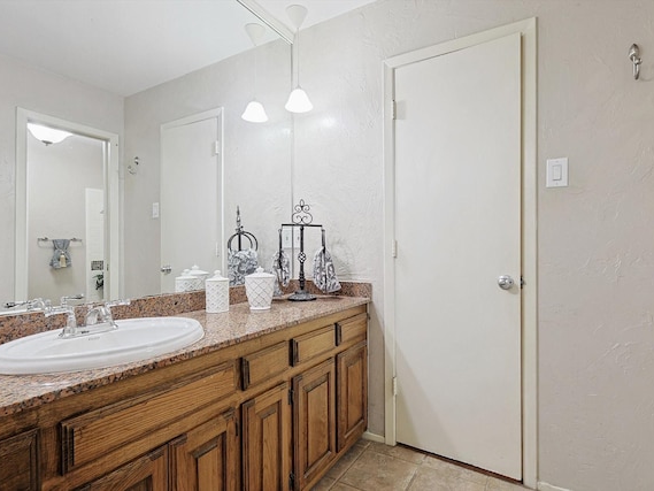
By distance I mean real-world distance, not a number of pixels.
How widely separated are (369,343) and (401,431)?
49 centimetres

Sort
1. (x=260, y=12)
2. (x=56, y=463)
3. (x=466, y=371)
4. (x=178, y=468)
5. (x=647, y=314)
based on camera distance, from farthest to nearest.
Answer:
(x=260, y=12), (x=466, y=371), (x=647, y=314), (x=178, y=468), (x=56, y=463)

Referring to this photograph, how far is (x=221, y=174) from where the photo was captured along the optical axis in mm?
2071

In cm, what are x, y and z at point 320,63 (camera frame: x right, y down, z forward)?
(-4, -111, 230)

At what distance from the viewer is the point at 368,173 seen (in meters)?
2.11

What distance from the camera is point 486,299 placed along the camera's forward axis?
5.77ft

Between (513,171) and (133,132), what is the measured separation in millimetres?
1666

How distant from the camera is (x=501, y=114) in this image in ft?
5.62

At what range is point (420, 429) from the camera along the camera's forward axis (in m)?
1.96

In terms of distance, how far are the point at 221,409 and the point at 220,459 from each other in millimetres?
152

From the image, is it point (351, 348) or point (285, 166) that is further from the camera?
point (285, 166)

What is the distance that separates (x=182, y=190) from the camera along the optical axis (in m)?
1.86

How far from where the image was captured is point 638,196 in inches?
56.8

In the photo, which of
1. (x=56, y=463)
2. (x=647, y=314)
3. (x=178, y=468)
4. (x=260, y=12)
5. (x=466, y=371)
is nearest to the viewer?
(x=56, y=463)

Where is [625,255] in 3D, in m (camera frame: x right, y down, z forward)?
(1.20, 0.04, 1.47)

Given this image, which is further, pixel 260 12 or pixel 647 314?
pixel 260 12

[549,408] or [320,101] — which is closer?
[549,408]

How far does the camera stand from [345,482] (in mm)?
1742

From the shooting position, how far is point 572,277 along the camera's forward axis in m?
1.57

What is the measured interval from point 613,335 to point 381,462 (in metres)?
1.21

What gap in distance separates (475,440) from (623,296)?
94 cm

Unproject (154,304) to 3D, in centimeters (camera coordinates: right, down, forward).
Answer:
(-73, 25, 162)

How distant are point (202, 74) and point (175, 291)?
1093 millimetres
